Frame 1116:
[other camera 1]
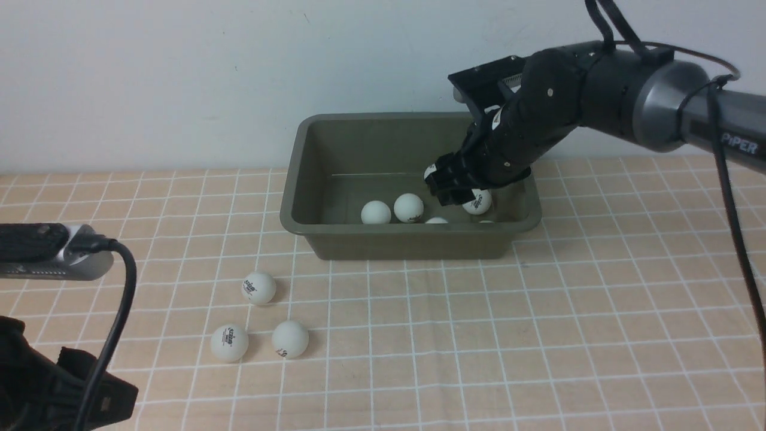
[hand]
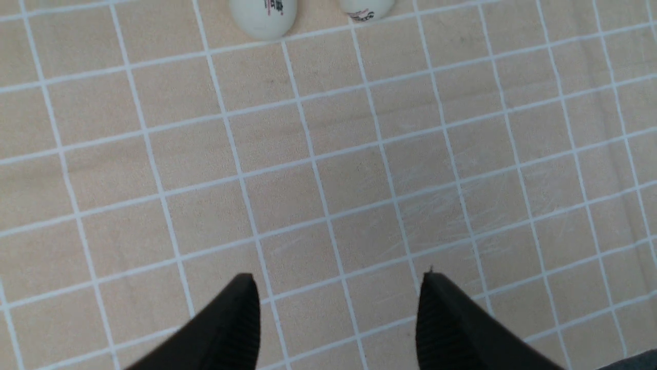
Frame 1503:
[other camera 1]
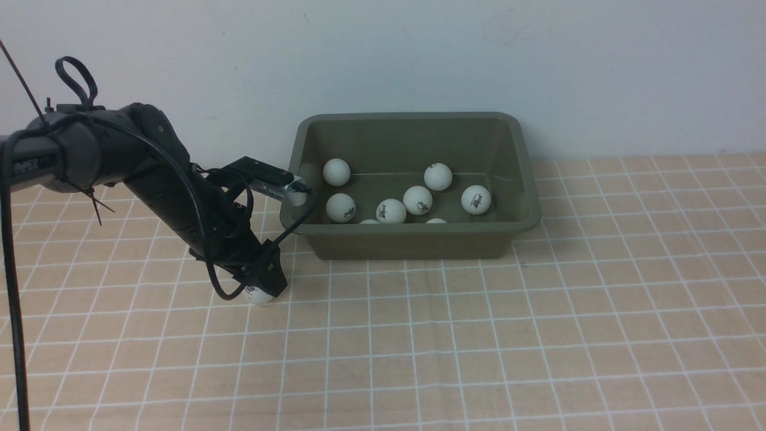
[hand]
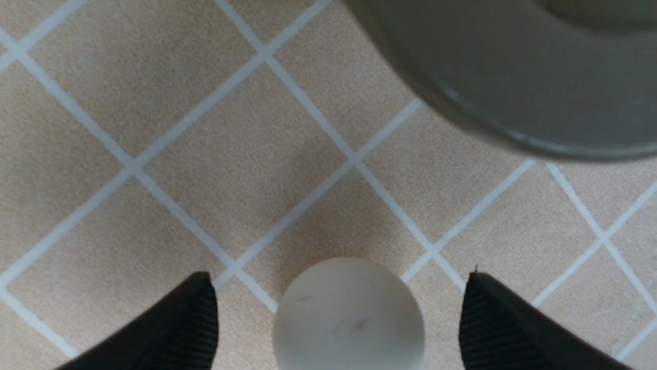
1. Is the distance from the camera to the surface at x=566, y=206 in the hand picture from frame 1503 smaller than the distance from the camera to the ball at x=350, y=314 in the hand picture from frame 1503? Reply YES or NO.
NO
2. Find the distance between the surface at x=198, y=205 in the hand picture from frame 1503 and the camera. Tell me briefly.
Somewhere near 13.2cm.
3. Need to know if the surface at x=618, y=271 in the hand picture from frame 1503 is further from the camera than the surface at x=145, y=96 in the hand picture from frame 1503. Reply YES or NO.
YES
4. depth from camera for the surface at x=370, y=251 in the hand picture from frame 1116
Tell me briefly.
It's 30.9cm away.
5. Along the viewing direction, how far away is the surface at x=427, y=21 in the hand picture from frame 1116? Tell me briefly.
32.3cm or so.
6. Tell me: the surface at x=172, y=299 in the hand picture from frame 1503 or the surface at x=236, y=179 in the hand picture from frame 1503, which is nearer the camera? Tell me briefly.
The surface at x=172, y=299 in the hand picture from frame 1503 sits closer.
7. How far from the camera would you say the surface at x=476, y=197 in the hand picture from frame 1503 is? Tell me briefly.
Close to 14.9cm.
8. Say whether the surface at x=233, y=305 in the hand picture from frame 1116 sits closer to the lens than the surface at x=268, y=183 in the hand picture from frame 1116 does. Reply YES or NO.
YES
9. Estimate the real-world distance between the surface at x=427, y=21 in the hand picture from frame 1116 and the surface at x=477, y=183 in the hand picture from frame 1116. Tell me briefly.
Around 11.8cm.
